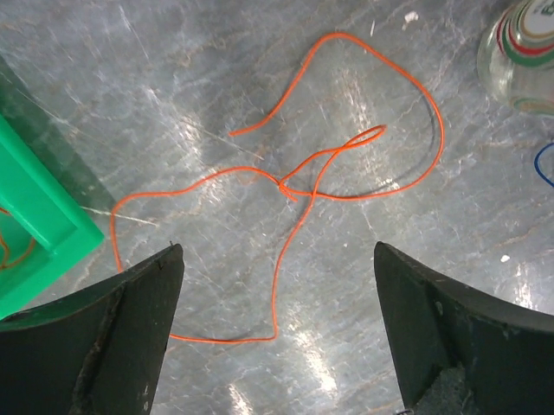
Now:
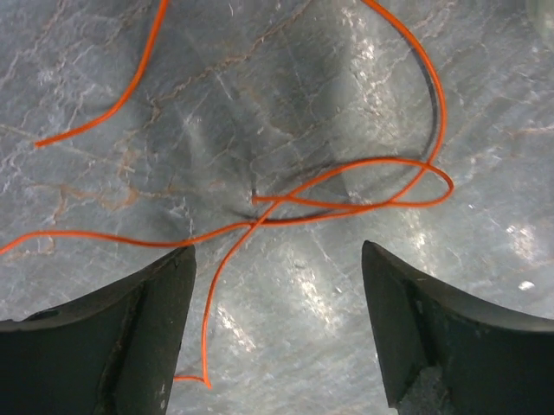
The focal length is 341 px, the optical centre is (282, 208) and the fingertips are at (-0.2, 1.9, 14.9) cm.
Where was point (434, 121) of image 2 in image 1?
[436, 136]
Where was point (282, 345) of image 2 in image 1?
[333, 304]
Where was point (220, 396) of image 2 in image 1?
[279, 355]
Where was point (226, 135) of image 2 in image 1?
[319, 139]
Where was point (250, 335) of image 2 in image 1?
[311, 293]
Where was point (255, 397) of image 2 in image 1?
[306, 358]
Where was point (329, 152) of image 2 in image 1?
[376, 152]
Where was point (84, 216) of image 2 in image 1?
[225, 188]
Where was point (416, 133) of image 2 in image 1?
[426, 143]
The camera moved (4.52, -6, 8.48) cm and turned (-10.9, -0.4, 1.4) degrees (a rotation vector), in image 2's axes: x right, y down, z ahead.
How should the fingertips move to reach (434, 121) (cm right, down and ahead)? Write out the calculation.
Match in image 1: (436, 136)
Lens distortion: small
Corrected for the turn = (436, 136) rotated by (10.9, 0.4, -1.4) degrees = (446, 60)
Disparity in y = 60 − 121 = -61 px
Pixels from centre = 60 − 208 = -148 px
Depth = (focal length × move down − pixels from centre × move ahead) ÷ disparity = (341 × (-6) − (-148) × 8.48) ÷ (-61) = (-2046 − (-1255.04)) ÷ (-61) = -790.96 ÷ (-61) = 13.0 cm
Right of the camera = (x − centre x) × depth ÷ focal length = (434 − 282) × 13.0 ÷ 341 = 5.8 cm
Down from the camera = (y − centre y) × depth ÷ focal length = (121 − 208) × 13.0 ÷ 341 = -3.3 cm
Offset = (right, down, depth) − fingertips = (5.8, -3.3, 13.0) − (-0.2, 1.9, 14.9) = (6.0, -5.2, -1.9) cm
Would the fingertips close on that exact spot? no
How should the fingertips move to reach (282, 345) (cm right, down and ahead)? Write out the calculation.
Match in image 1: (333, 304)
Lens distortion: small
Corrected for the turn = (333, 304) rotated by (10.9, 0.4, -1.4) degrees = (335, 236)
Disparity in y = 236 − 345 = -109 px
Pixels from centre = 236 − 208 = 28 px
Depth = (focal length × move down − pixels from centre × move ahead) ÷ disparity = (341 × (-6) − 28 × 8.48) ÷ (-109) = (-2046 − 237.44) ÷ (-109) = -2283.44 ÷ (-109) = 20.9 cm
Right of the camera = (x − centre x) × depth ÷ focal length = (282 − 282) × 20.9 ÷ 341 = 0.0 cm
Down from the camera = (y − centre y) × depth ÷ focal length = (345 − 208) × 20.9 ÷ 341 = 8.4 cm
Offset = (right, down, depth) − fingertips = (0.0, 8.4, 20.9) − (-0.2, 1.9, 14.9) = (0.2, 6.5, 6.0) cm
Would the fingertips close on that exact spot? no
